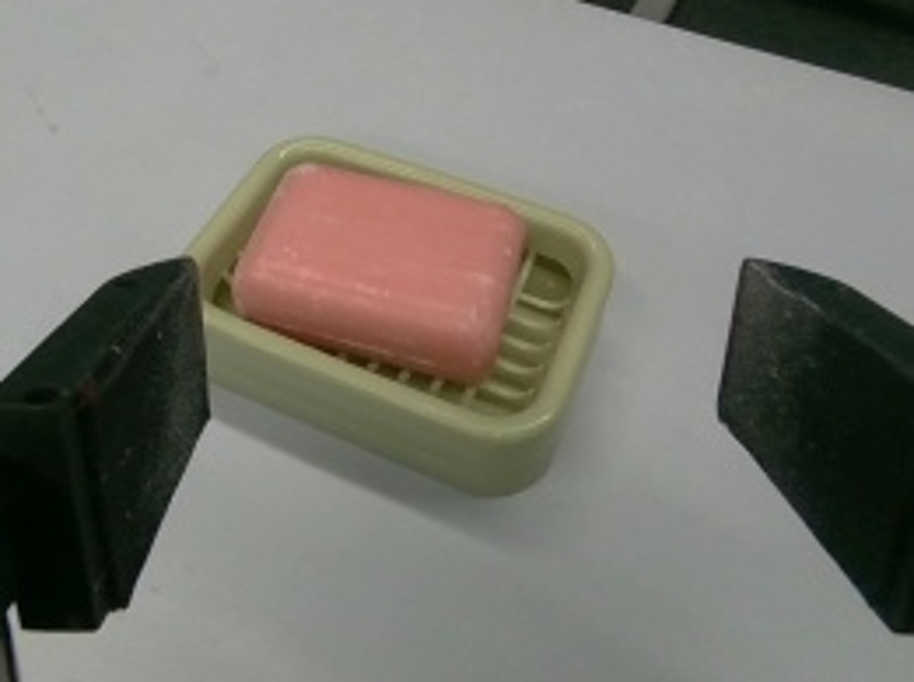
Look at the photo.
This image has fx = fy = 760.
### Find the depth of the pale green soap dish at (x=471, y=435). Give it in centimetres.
Estimated at 19.7 cm.

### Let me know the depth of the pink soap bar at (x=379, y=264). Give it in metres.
Roughly 0.212 m.

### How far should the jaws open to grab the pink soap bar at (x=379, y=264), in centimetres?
I'd estimate 5.3 cm.

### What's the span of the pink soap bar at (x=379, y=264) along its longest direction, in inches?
I make the pink soap bar at (x=379, y=264) about 3.0 in.

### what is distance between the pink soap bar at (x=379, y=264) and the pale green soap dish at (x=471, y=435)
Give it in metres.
The distance is about 0.053 m.

